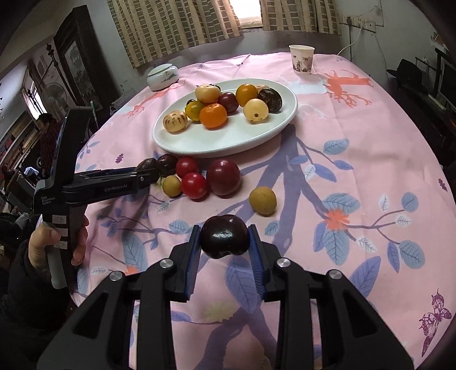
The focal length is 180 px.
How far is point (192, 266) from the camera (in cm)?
8.1
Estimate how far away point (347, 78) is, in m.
0.309
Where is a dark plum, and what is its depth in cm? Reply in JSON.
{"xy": [223, 236], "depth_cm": 10.5}
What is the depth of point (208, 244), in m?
0.105
